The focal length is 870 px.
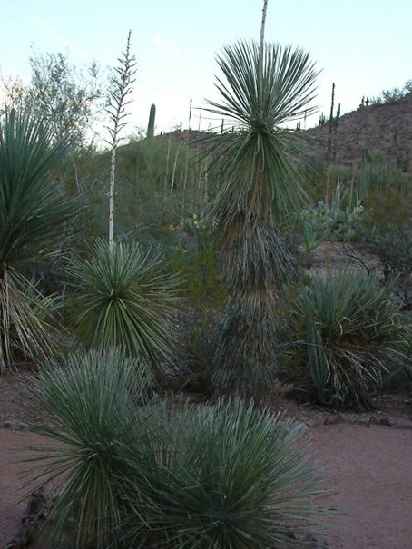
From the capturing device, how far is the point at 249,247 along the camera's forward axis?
772cm

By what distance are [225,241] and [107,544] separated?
3.74m

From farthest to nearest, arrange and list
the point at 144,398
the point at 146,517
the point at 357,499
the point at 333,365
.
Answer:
1. the point at 333,365
2. the point at 357,499
3. the point at 144,398
4. the point at 146,517

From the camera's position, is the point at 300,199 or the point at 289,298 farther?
the point at 289,298

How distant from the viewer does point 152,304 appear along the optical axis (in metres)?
10.2

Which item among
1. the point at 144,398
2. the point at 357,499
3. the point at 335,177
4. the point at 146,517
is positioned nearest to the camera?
the point at 146,517

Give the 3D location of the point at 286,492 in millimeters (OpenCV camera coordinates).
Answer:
(437, 1185, 4703)

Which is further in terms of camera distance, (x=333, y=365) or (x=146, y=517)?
(x=333, y=365)

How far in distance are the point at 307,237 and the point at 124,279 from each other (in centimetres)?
634

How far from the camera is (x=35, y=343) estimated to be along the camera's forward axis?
408 inches

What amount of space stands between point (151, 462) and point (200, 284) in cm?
574

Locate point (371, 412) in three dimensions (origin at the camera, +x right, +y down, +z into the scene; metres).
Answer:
(1.97, 1.64, 10.28)

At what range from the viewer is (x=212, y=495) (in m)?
4.58

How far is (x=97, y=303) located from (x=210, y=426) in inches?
202

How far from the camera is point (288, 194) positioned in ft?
25.1

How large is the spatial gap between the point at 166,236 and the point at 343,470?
30.6 feet

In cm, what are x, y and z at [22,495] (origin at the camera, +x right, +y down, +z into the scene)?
(-138, 166, 656)

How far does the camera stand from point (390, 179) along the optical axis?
25026mm

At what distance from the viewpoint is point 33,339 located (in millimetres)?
10350

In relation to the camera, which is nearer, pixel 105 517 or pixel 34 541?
pixel 105 517

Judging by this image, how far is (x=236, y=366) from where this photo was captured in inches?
322

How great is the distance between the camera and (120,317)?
9631mm

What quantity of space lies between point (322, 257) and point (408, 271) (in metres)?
3.37
